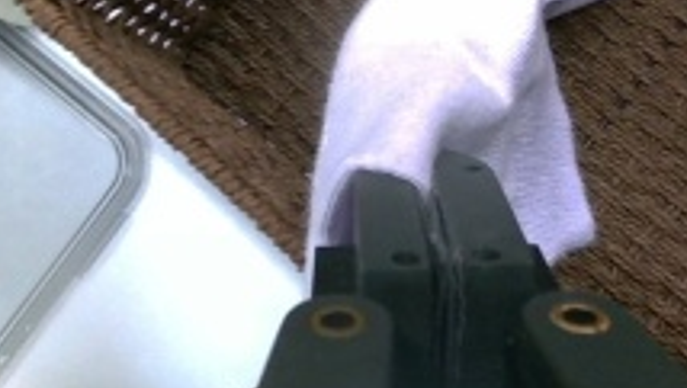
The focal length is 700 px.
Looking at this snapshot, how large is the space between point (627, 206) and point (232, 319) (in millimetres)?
195

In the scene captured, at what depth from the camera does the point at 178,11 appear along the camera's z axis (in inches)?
12.94

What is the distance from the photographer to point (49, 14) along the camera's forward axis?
0.25 metres

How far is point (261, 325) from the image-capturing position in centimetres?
34.4

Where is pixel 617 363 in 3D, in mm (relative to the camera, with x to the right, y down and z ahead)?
(26, 16, 65)

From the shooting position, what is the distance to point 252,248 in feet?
1.15

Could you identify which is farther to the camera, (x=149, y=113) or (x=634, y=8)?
(x=634, y=8)

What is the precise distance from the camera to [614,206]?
12.46 inches

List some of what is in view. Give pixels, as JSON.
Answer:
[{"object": "pale lavender sock", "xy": [470, 46]}]

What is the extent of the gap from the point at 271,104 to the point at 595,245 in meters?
0.17

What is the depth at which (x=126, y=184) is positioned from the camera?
36.5 cm

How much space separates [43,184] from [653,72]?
0.32 m

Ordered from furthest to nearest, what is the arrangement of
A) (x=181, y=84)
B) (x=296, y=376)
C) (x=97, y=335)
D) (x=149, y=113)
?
(x=97, y=335)
(x=181, y=84)
(x=149, y=113)
(x=296, y=376)

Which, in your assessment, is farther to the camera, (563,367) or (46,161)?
(46,161)

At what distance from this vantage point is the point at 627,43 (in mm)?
325

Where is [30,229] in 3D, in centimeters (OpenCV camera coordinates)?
(-16.6, 1.8, 37.5)

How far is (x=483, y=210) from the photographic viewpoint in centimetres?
9.3

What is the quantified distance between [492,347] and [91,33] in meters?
0.23
